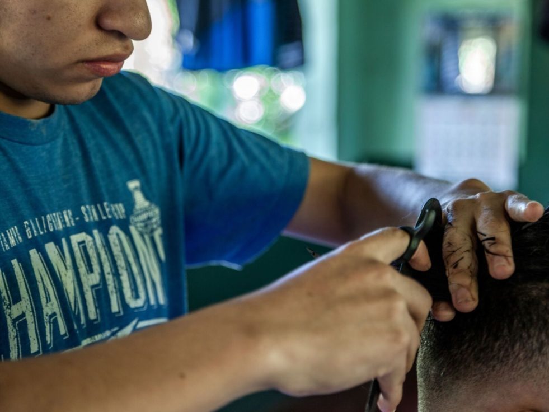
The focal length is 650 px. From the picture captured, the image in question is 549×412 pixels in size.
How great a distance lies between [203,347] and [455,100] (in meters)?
4.84

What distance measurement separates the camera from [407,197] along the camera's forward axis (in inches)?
55.2

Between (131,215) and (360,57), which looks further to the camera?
(360,57)

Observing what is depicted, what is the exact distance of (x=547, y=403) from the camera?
1.01 meters

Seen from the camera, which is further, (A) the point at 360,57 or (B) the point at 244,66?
(A) the point at 360,57

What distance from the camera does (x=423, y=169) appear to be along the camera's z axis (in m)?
5.34

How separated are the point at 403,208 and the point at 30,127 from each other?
769 millimetres

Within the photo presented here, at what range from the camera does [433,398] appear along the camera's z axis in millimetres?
1103

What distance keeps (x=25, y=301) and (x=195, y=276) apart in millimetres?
2496

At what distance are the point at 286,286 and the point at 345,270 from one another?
7 cm

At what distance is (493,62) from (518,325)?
4447mm

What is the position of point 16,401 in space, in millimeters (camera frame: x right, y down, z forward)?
(-269, 204, 679)

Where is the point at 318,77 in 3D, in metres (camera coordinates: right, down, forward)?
(0.33, -0.96, 4.89)

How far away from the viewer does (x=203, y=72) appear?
454 cm

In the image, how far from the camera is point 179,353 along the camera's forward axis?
2.30 ft

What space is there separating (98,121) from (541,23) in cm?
281

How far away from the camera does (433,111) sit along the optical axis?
5227 mm

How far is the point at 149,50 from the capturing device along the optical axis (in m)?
4.14

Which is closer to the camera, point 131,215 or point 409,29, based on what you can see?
point 131,215

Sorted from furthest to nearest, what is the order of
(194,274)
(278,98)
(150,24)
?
1. (278,98)
2. (194,274)
3. (150,24)

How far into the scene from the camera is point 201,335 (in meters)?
0.71

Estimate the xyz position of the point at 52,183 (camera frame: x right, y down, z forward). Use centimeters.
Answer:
(-42, -4, 123)

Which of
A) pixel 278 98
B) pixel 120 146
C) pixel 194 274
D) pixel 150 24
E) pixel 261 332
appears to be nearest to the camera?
pixel 261 332
